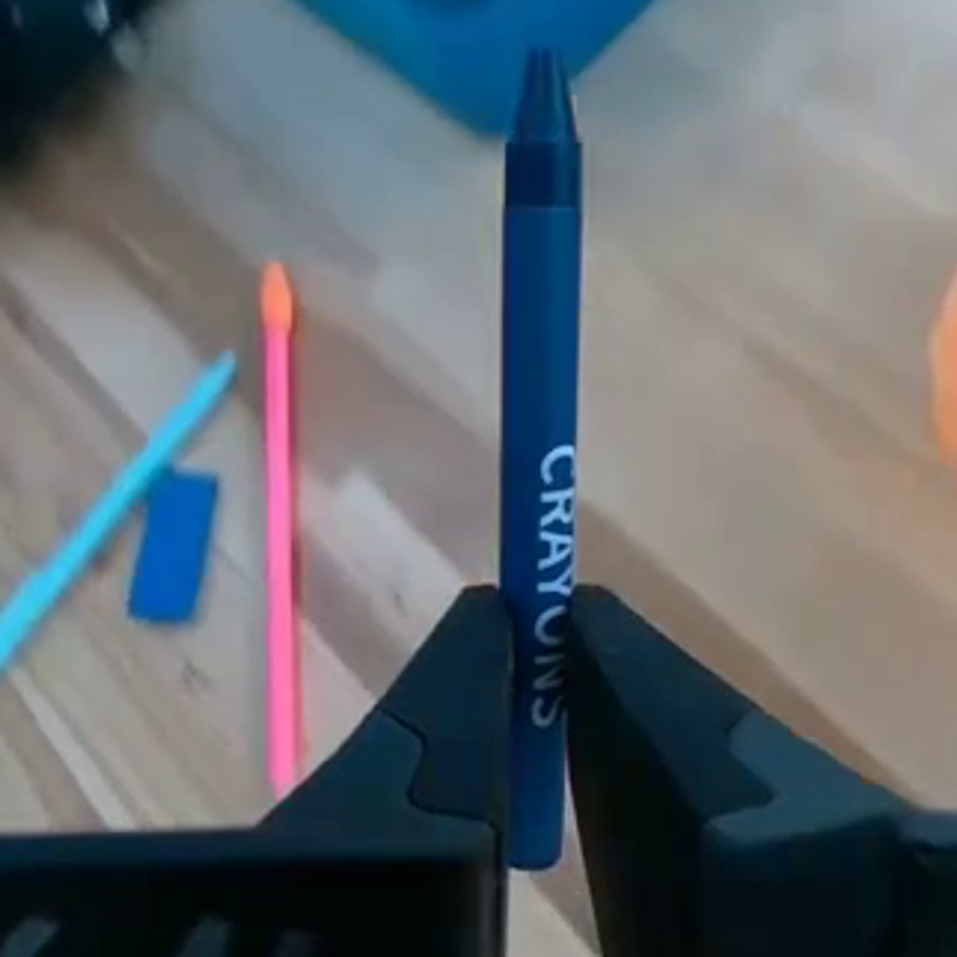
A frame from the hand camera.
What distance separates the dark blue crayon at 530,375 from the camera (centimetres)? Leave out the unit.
9.4

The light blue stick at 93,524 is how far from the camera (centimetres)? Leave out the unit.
32.5

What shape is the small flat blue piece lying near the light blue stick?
It is roughly rectangular.

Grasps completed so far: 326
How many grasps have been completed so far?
326 grasps

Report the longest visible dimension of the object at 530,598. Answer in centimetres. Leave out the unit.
8.5

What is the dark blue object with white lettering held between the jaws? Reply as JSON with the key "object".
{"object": "crayon"}

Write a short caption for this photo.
A black gripper holds an upright item above a wooden surface with a few colourful objects lying on it.

